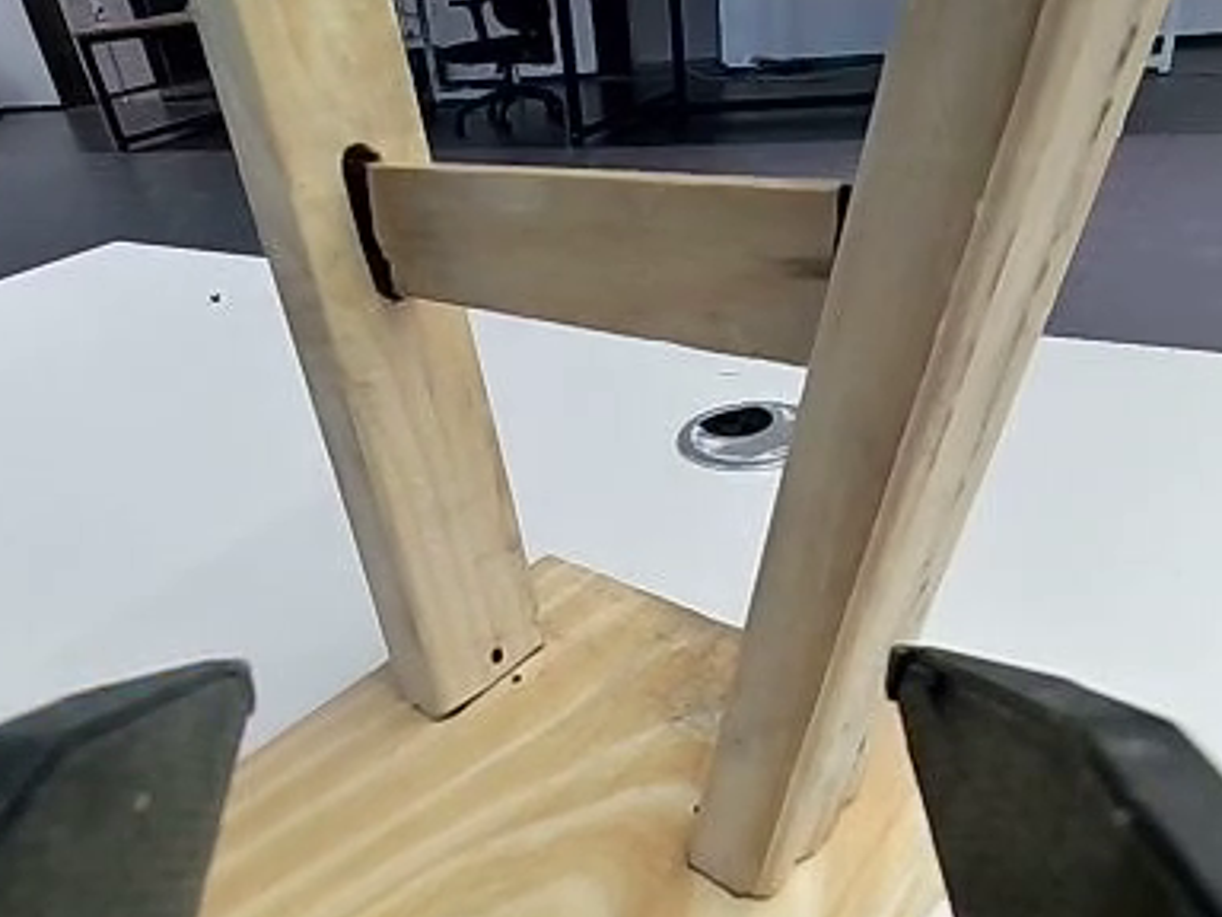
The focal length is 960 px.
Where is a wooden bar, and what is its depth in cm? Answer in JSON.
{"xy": [717, 262], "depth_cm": 15.4}
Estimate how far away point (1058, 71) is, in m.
0.102
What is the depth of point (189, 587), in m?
0.340
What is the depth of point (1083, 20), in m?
0.099
